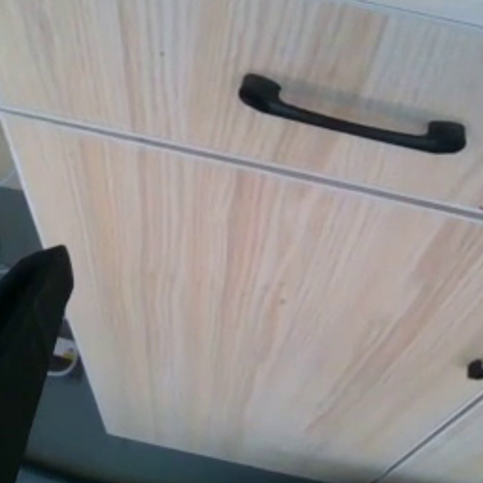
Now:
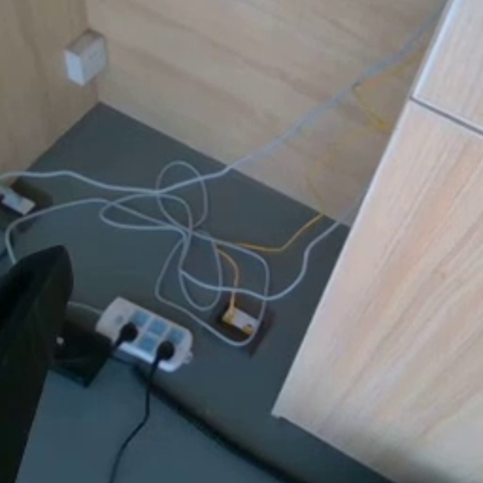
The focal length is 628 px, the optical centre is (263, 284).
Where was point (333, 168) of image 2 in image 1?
hidden
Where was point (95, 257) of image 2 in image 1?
out of view
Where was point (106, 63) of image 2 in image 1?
out of view
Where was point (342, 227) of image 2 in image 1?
hidden
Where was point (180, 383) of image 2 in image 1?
hidden
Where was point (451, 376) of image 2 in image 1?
[225, 362]
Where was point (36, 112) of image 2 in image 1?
out of view
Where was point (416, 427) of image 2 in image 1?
[229, 415]
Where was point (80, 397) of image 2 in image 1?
out of view
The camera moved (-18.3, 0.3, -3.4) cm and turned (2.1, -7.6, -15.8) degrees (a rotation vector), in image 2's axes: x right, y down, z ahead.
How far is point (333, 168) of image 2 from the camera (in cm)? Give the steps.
In image 1: hidden, so can't triangulate
Estimated depth ≈ 111.5 cm
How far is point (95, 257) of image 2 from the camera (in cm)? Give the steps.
In image 1: out of view, so can't triangulate
Estimated depth ≈ 111.5 cm
